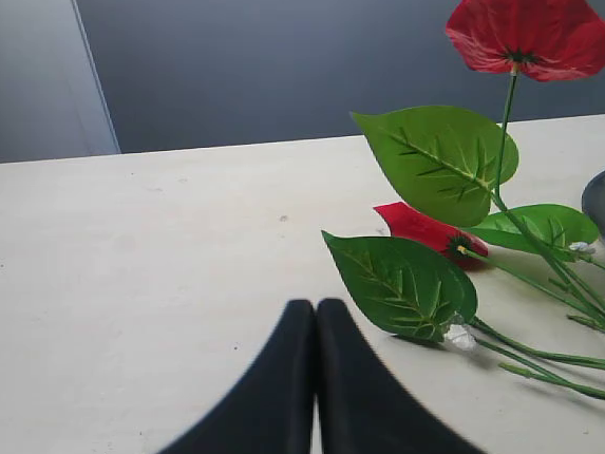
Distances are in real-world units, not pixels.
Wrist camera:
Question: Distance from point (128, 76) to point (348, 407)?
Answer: Just about 1031 mm.

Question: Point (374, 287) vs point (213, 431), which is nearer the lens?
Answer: point (213, 431)

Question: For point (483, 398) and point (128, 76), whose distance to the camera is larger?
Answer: It's point (128, 76).

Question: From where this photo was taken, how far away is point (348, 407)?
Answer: Roughly 76 mm from the viewpoint.

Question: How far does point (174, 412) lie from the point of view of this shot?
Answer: Approximately 346 mm.

